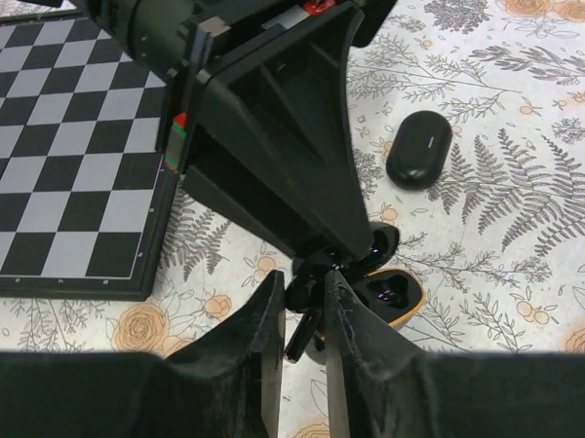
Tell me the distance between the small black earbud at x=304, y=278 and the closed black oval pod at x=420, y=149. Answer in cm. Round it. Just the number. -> 18
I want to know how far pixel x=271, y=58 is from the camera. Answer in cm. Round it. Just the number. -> 16
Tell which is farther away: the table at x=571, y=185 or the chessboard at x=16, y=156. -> chessboard
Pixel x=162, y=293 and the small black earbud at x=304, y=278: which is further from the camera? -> pixel x=162, y=293
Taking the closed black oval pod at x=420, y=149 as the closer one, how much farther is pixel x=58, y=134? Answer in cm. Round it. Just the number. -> 8
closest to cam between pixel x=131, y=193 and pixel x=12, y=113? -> pixel x=131, y=193
